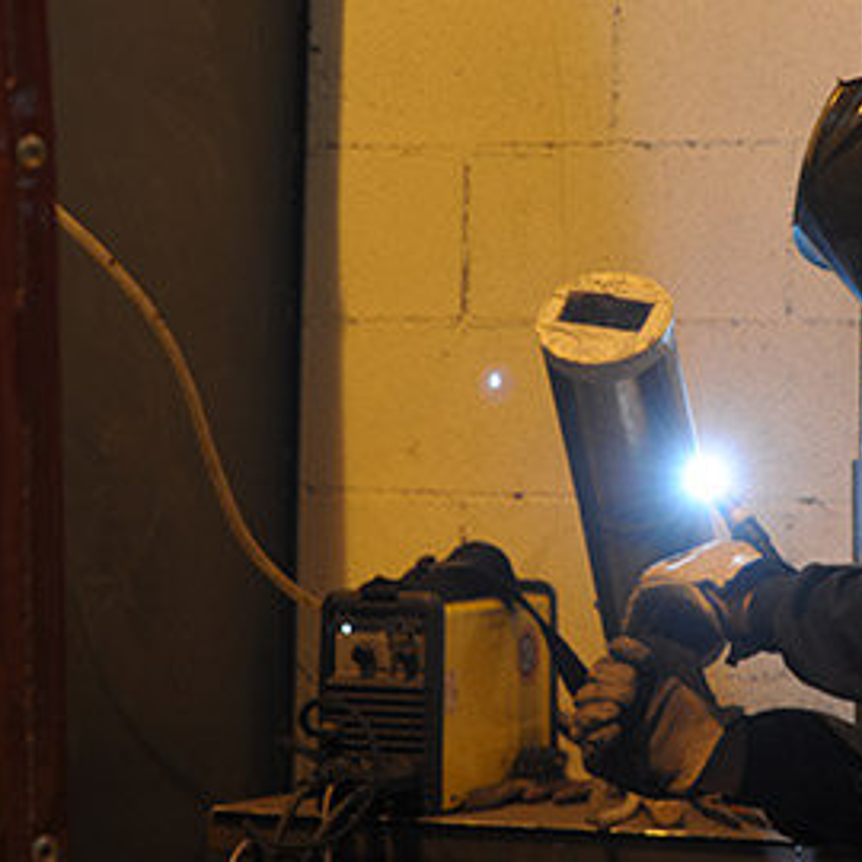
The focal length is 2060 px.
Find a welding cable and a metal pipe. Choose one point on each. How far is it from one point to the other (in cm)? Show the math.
Welding cable: at (189, 407), depth ≈ 266.0 cm
Metal pipe: at (620, 426), depth ≈ 243.1 cm
Offset in the image plane ≈ 56.3 cm
Depth offset = 266.0 − 243.1 = 22.9 cm
Distance = √(offset in the image plane² + depth offset²) = √(56.3² + 22.9²) = 60.8 cm
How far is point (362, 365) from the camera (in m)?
3.051
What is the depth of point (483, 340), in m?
3.026
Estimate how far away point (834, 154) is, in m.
2.269
